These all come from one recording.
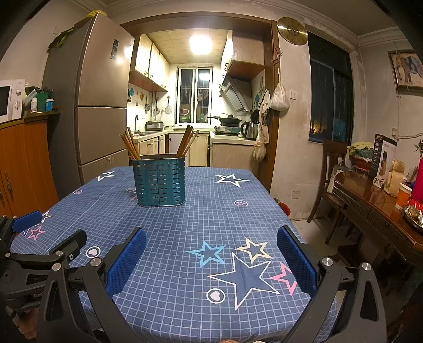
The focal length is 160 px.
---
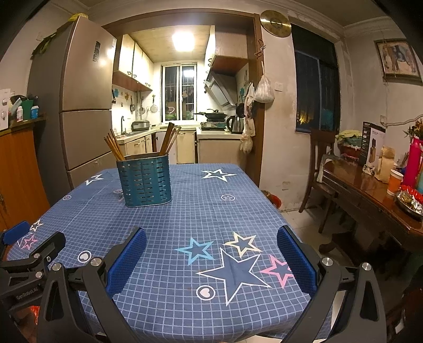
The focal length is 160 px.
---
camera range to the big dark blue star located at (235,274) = 0.23m
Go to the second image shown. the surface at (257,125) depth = 1.40m
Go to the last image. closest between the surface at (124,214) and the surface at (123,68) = the surface at (124,214)
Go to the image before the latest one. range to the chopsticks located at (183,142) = 0.42m
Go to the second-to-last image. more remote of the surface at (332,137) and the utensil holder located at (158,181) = the surface at (332,137)
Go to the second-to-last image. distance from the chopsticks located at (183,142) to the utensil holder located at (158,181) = 0.12m
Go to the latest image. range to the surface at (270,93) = 1.20m
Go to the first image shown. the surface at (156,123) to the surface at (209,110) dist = 1.19m
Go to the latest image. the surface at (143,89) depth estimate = 2.78m
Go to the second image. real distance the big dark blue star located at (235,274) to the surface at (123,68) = 2.31m
